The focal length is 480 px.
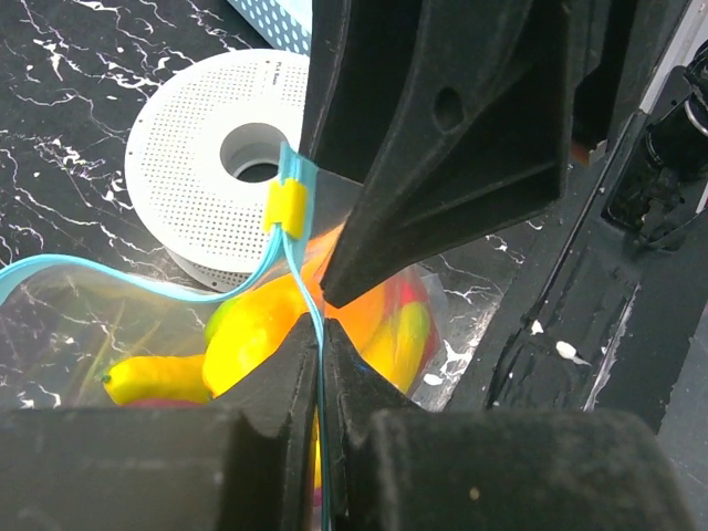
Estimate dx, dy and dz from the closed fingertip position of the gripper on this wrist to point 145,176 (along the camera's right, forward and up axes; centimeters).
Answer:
(-14.6, 20.3, 8.6)

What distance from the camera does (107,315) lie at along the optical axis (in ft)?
1.243

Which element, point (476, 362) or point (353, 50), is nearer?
point (353, 50)

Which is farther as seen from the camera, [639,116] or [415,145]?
[639,116]

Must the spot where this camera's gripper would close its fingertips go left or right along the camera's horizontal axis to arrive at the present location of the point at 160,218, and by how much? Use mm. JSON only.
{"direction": "left", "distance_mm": 130}

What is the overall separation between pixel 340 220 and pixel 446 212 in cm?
3.8

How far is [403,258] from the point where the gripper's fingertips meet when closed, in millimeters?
34

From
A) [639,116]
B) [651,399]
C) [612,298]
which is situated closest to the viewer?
[651,399]

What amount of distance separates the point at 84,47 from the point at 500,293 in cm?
47.2

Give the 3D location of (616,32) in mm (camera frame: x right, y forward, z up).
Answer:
(58, 108, 51)

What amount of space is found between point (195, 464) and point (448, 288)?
0.389 m

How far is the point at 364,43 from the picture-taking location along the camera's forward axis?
125mm

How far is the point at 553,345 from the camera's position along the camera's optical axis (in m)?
0.401

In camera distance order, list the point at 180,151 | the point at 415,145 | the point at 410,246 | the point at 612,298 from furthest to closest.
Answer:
1. the point at 612,298
2. the point at 180,151
3. the point at 410,246
4. the point at 415,145

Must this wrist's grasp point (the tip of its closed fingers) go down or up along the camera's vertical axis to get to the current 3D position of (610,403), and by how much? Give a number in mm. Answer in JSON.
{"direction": "down", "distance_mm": 90}

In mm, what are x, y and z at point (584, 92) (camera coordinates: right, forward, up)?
(62, 131, 46)

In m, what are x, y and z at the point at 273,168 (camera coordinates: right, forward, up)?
(-0.073, 0.432, 0.088)

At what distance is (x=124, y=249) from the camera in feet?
1.314

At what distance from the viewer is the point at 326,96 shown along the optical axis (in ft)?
0.436

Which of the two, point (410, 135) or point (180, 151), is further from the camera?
point (180, 151)

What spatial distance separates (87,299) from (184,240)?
0.387ft

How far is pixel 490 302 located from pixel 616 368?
11.2 cm

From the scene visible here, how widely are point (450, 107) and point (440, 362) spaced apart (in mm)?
310

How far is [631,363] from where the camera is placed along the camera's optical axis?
1.304ft

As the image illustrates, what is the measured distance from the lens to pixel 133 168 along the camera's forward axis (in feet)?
1.158

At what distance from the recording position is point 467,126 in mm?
101

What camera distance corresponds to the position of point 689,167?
43.7 cm
